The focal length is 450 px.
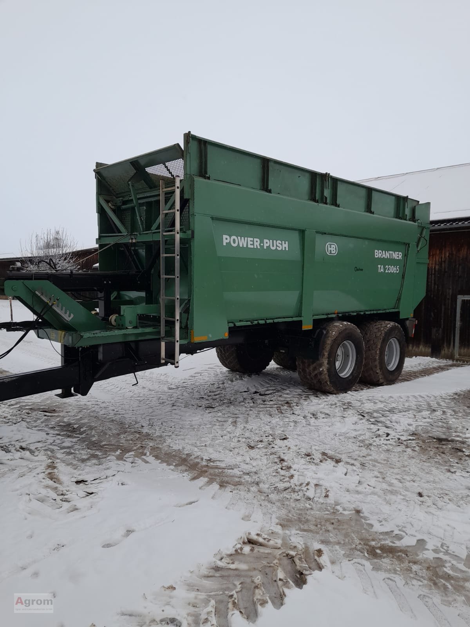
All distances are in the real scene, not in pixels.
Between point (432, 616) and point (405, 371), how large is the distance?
24.8 feet

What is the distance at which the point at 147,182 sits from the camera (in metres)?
5.84

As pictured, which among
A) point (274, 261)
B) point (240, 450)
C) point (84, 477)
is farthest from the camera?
point (274, 261)

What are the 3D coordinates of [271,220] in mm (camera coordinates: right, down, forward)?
(469, -1208, 5824)

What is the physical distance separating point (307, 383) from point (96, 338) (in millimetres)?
3664

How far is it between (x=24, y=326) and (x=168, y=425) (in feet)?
6.76

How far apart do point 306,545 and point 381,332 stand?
5.20 meters

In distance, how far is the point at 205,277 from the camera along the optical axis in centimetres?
512

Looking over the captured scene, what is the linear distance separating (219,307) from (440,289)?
8.19 meters

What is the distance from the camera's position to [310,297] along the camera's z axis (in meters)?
6.52

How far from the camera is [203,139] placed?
16.8 feet

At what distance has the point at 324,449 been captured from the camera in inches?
191

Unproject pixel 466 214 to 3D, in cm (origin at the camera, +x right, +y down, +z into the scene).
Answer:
(567, -242, 1102)

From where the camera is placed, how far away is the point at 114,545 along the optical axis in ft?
9.93

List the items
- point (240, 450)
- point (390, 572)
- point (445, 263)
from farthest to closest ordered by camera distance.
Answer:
point (445, 263) → point (240, 450) → point (390, 572)

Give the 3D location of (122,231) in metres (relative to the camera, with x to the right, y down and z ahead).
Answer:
(-1.54, -1.13, 6.14)

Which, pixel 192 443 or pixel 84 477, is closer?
pixel 84 477

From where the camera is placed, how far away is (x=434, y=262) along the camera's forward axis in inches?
453

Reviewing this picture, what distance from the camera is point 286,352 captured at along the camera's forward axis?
7.14 metres

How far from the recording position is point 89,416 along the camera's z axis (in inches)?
234

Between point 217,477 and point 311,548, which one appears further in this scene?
point 217,477

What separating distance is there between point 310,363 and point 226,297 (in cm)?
222

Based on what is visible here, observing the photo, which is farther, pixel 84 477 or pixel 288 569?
pixel 84 477
